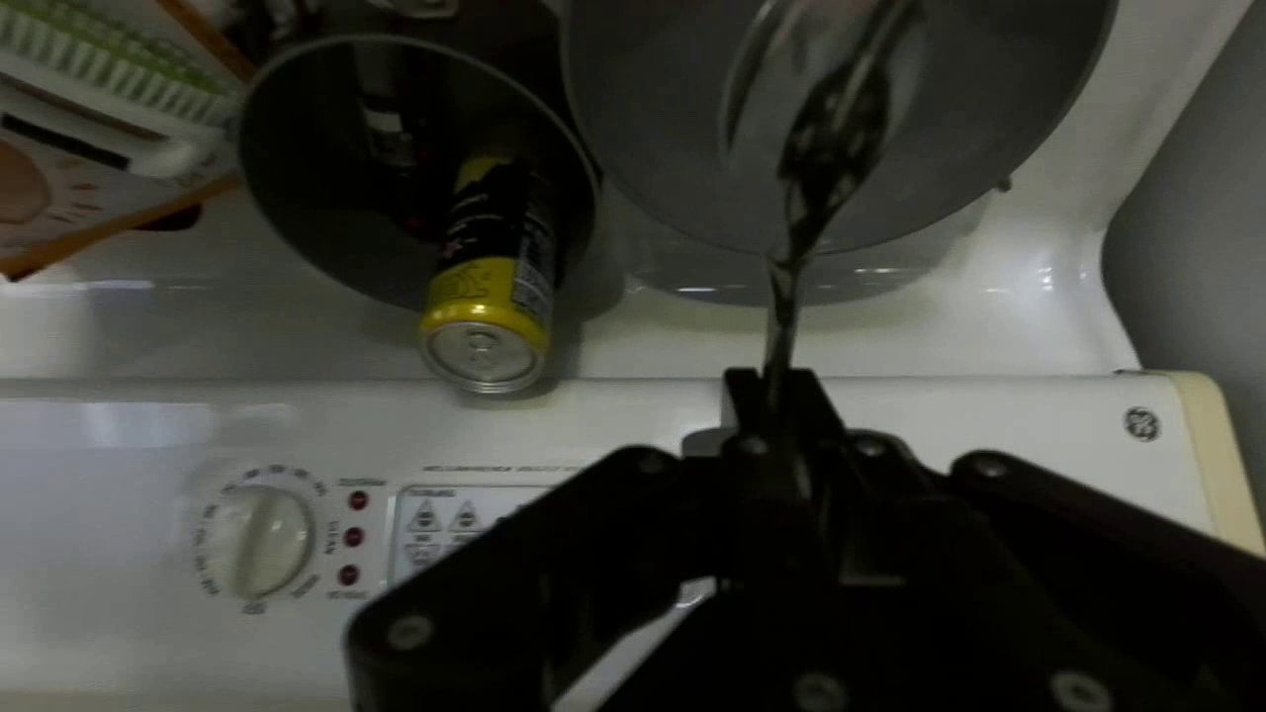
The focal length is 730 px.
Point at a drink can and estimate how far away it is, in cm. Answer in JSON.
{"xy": [490, 288], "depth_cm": 31.5}
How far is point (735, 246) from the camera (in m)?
0.373
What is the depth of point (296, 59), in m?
0.299
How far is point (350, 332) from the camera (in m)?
0.462
